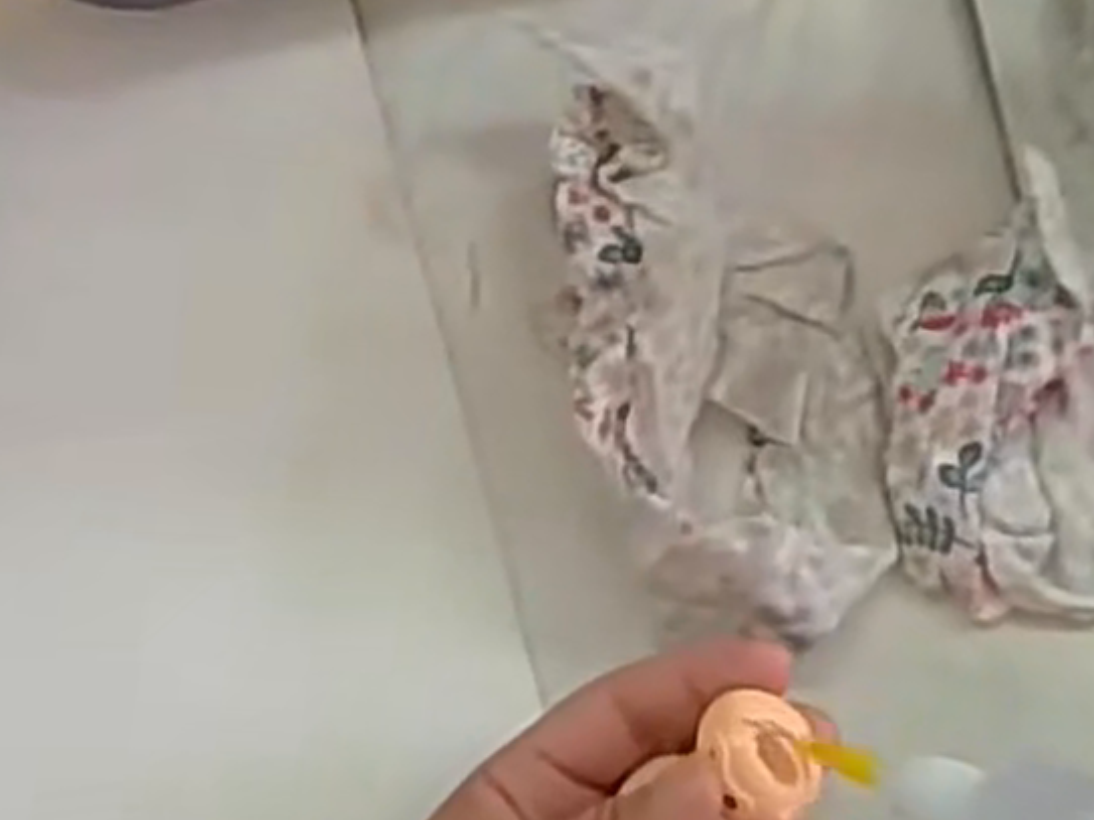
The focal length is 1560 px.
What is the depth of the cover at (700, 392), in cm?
40.6
